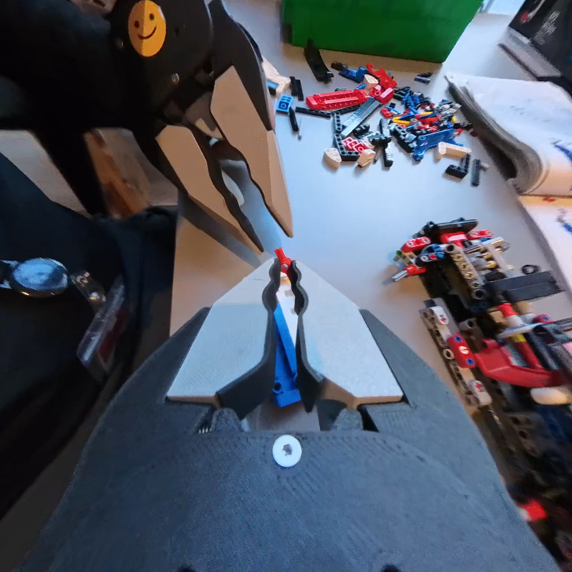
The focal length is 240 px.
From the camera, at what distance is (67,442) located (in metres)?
0.191

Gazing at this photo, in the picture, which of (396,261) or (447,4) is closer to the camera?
(396,261)

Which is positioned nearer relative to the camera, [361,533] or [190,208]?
[361,533]

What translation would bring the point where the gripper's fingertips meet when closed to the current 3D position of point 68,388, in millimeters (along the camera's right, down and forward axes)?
(-164, 91, 28)

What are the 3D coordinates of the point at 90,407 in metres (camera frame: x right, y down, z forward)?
(-0.166, 0.103, 0.205)

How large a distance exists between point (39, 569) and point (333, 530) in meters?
0.048

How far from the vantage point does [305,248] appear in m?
0.223

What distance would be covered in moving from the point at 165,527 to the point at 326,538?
1.05 inches

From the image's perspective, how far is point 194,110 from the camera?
16.2 cm

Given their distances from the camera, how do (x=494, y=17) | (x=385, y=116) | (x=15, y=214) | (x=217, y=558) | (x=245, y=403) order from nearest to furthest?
(x=217, y=558), (x=245, y=403), (x=15, y=214), (x=385, y=116), (x=494, y=17)

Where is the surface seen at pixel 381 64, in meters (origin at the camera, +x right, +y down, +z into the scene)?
(0.158, -0.367, 0.397)

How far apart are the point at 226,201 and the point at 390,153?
224 mm

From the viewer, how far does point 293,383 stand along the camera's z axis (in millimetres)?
165

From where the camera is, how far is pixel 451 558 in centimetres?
3.8

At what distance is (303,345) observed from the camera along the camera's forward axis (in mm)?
79

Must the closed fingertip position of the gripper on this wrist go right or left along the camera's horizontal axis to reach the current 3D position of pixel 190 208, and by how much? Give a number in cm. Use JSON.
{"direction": "left", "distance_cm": 9.2}

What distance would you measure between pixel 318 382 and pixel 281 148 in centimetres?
28.6

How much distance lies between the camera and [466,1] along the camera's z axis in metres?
0.343

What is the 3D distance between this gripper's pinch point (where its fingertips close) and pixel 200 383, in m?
0.098

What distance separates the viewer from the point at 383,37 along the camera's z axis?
0.383m

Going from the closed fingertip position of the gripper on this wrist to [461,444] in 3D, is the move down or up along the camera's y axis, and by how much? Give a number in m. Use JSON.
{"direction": "down", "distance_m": 0.050}

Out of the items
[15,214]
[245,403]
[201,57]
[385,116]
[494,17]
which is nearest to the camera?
[245,403]

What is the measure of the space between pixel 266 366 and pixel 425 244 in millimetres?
187

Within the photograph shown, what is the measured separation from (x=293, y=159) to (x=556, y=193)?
29.6cm

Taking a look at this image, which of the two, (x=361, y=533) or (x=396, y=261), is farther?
(x=396, y=261)

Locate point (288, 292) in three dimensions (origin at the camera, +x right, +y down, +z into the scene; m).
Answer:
(0.002, 0.005, 0.201)

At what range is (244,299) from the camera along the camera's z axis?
3.96 inches
